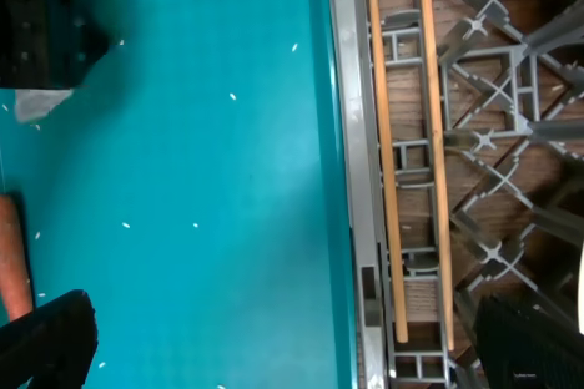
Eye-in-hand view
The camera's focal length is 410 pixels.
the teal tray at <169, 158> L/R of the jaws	Left
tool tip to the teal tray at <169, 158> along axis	8 in
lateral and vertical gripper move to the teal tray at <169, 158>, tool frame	Left: 4 in and down: 2 in
